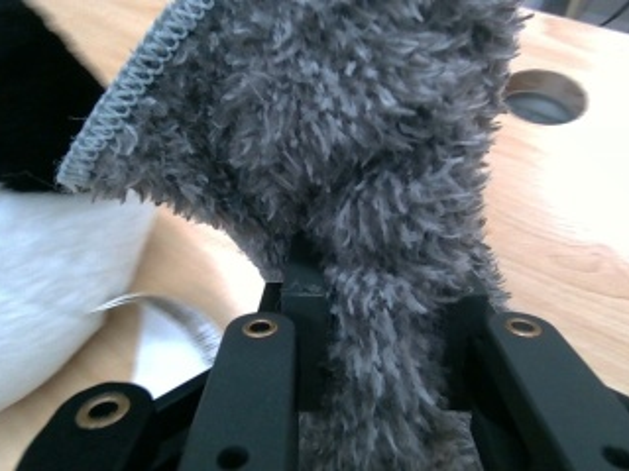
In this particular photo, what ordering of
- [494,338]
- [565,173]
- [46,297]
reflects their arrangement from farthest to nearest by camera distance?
[565,173] > [46,297] > [494,338]

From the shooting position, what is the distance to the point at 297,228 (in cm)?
8.7

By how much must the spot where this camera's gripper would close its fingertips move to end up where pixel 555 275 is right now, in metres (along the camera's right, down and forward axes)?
(0.091, 0.011, 0.068)

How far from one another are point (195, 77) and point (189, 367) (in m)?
0.135

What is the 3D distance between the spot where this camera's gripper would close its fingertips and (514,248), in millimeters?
110

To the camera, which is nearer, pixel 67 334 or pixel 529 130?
pixel 67 334

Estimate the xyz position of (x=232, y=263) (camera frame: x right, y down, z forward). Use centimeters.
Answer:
(-3.8, 1.3, 20.3)

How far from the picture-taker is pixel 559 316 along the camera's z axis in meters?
0.170

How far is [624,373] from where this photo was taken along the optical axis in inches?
6.11

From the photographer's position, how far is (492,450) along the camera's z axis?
61 mm

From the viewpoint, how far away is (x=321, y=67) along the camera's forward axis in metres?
0.071

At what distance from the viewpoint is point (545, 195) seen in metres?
0.204

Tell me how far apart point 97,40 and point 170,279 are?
23.6 cm

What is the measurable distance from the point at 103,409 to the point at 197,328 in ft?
0.429

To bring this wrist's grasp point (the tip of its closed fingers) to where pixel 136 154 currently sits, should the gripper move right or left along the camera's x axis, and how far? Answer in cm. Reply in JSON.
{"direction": "left", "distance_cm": 4.5}

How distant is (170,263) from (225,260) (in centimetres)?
2.7

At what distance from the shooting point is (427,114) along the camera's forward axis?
0.072 metres

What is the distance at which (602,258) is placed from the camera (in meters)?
0.182

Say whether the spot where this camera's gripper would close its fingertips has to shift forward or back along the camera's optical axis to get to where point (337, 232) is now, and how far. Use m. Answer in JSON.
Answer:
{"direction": "back", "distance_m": 0.032}

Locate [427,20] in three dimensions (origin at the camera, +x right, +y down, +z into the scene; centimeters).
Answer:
(1.9, -3.6, 7.0)

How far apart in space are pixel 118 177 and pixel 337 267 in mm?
44

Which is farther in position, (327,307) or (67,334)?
(67,334)

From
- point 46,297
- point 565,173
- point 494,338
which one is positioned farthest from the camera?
point 565,173

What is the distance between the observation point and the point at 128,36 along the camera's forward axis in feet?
1.085

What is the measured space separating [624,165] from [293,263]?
0.208m

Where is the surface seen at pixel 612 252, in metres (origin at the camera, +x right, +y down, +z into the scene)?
(0.132, 0.007, 0.183)

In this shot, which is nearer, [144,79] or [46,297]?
[144,79]
